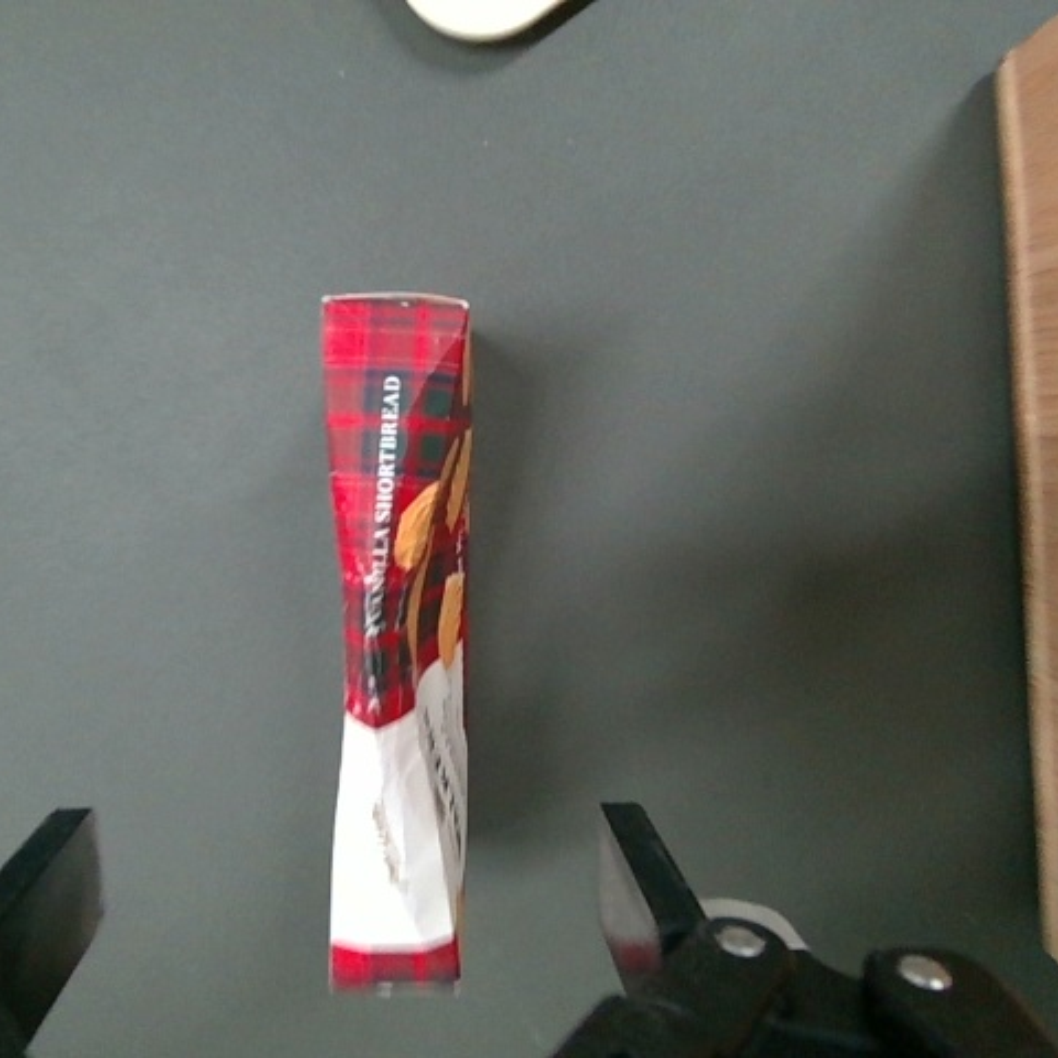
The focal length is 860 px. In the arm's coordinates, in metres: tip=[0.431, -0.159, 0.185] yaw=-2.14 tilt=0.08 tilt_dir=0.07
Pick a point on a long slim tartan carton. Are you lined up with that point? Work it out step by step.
Long slim tartan carton: at (404, 620)
Spot straight below the gripper: (373, 699)
Error right in the image ~ 0.008 m
Error up in the image ~ 0.022 m
Image right, in the arm's axes = (cos(yaw), sin(yaw)) = (cos(-2.14), sin(-2.14)) = (-0.539, -0.842)
Image up, in the arm's axes = (-sin(yaw), cos(yaw)) = (0.842, -0.539)
Move = error right * image right + error up * image up = 0.008 * (-0.539, -0.842) + 0.022 * (0.842, -0.539) = (0.014, -0.019) m
Goal = tip + move = (0.431, -0.159) + (0.014, -0.019) = (0.445, -0.178) m
Distance to move = sqrt(0.014**2 + (-0.019)**2) = 0.024 m
Lined up (within 0.02 m)? 0.024 >= 0.02, so no
